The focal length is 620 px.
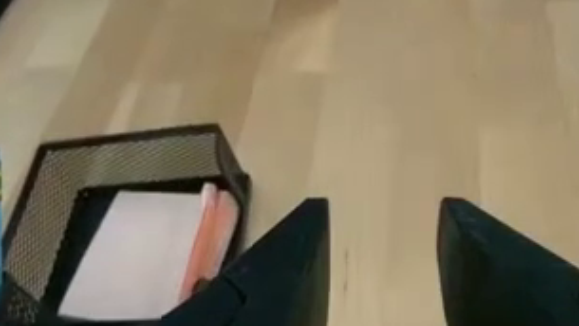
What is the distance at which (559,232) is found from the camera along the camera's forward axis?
0.294 meters

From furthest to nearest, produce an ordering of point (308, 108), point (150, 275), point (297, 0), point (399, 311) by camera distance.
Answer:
point (297, 0) > point (308, 108) > point (150, 275) > point (399, 311)

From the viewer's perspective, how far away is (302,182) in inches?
13.68

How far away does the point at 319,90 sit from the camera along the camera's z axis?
0.388m

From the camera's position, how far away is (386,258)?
308mm

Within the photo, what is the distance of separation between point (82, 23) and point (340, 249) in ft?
0.976

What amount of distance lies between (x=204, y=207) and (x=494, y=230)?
0.251 m

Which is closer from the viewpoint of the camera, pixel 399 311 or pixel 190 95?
pixel 399 311

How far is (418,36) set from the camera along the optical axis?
39.7 centimetres

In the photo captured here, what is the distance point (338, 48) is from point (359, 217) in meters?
0.134

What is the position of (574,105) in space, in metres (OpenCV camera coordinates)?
(0.160, -0.033, 0.336)

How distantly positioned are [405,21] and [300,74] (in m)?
0.081

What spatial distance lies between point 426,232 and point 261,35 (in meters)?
0.197

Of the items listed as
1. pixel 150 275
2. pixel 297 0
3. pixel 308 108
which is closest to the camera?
pixel 150 275

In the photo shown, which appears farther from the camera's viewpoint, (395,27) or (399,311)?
(395,27)

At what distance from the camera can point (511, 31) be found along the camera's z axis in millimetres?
382

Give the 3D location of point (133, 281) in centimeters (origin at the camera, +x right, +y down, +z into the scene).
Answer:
(-8.0, 6.1, 32.6)

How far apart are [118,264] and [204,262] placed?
5.0cm

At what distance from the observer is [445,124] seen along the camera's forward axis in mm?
350

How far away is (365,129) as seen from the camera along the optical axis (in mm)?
360

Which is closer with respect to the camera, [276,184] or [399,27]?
[276,184]

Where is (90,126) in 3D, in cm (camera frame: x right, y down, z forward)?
(-13.2, -2.5, 41.4)

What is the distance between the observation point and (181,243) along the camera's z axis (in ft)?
1.082
